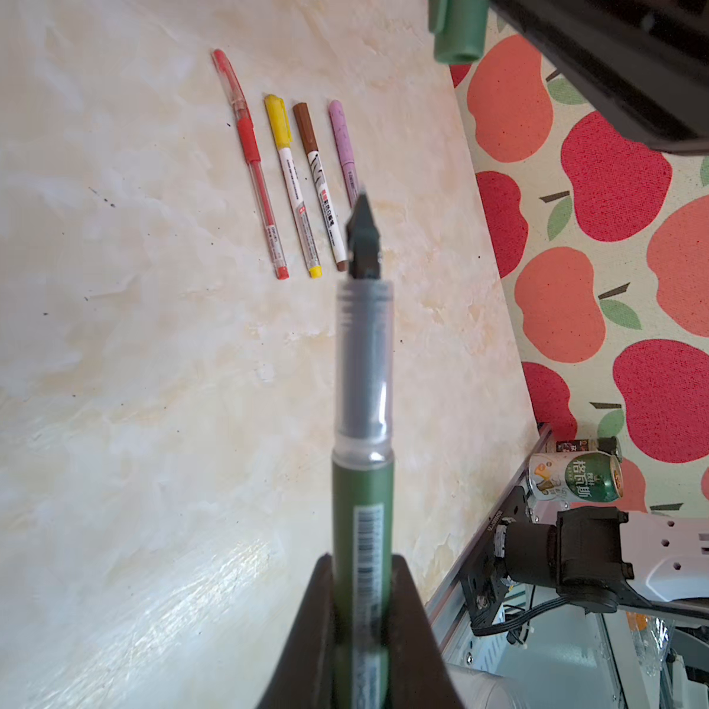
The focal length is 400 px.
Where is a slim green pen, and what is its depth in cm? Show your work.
Position in the image: (353, 417)
Edges: (332, 451), (392, 451)
Apparent size = 392 − 332 = 60 px
True size ≈ 1.1 cm
Depth = focal length × true size ÷ apparent size = 400 × 1.1 ÷ 60 = 7.3 cm
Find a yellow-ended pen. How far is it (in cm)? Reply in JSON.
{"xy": [274, 104], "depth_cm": 32.0}
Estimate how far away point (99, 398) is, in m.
0.200
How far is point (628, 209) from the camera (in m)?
0.605
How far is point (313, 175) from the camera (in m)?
0.350
